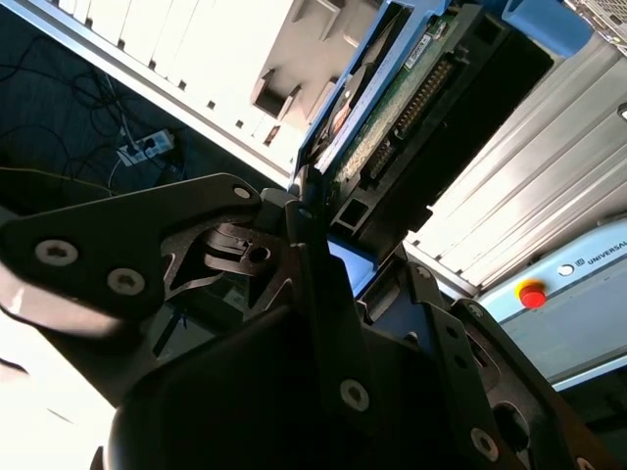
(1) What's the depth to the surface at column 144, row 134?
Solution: 142.1 cm
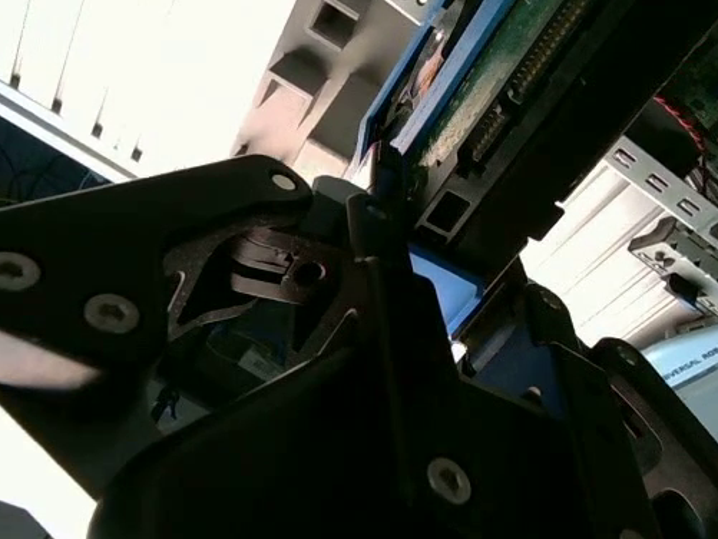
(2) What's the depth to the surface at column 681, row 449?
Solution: 10.3 cm
